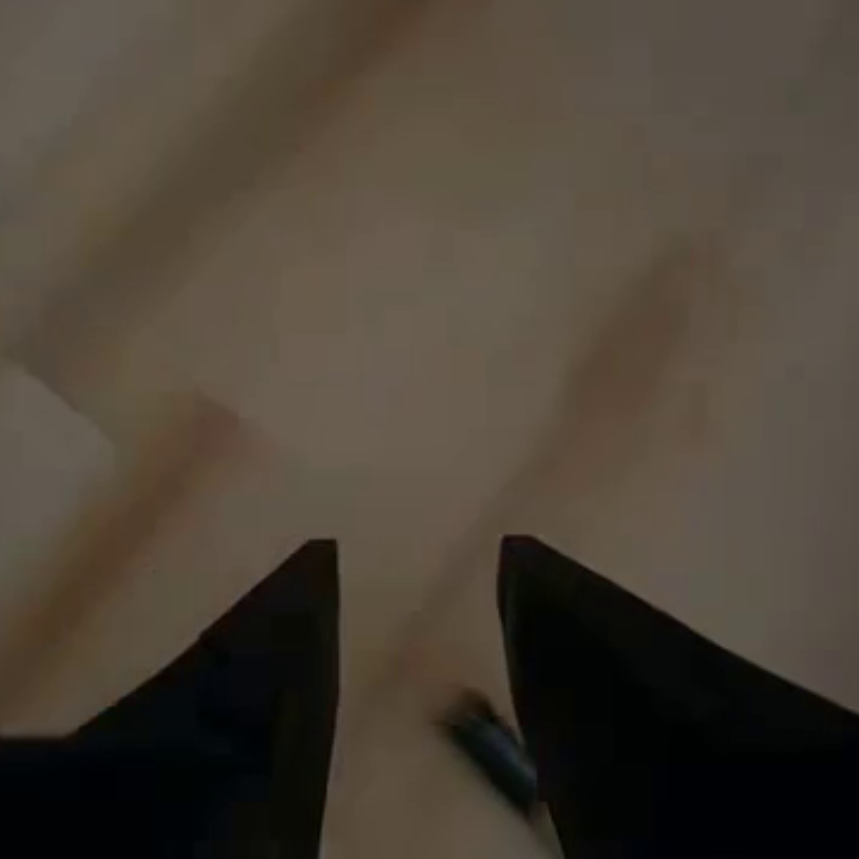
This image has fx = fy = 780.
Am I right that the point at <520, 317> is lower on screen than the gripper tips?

No.

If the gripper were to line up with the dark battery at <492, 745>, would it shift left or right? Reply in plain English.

Compared with the jaws, the dark battery at <492, 745> is off to the right.

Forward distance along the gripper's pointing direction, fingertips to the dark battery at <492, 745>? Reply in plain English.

To be level with the dark battery at <492, 745>, the gripper must still advance 73 millimetres.

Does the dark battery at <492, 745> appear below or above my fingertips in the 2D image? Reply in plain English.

In the 2D image, the dark battery at <492, 745> is below the fingertips.

